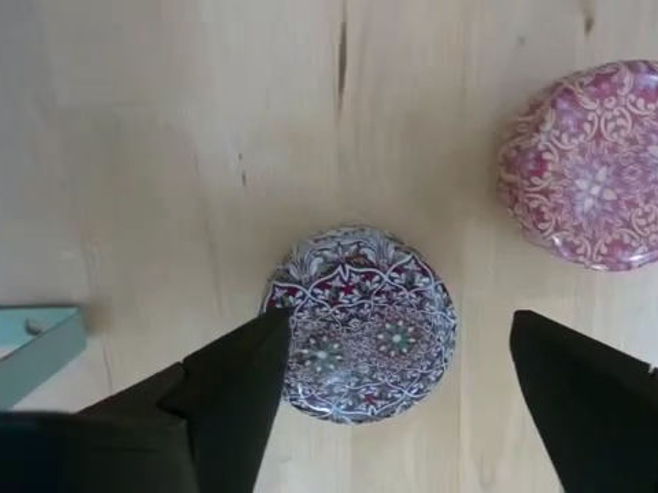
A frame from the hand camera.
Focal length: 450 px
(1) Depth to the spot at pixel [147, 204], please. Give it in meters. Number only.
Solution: 0.169
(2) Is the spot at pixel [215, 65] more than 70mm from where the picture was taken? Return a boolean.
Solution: true
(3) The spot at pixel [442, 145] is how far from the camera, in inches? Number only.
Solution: 6.6
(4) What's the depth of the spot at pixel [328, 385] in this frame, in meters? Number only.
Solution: 0.138
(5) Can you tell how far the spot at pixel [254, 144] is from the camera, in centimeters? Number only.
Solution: 16.5
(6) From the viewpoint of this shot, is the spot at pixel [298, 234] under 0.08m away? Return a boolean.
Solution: false
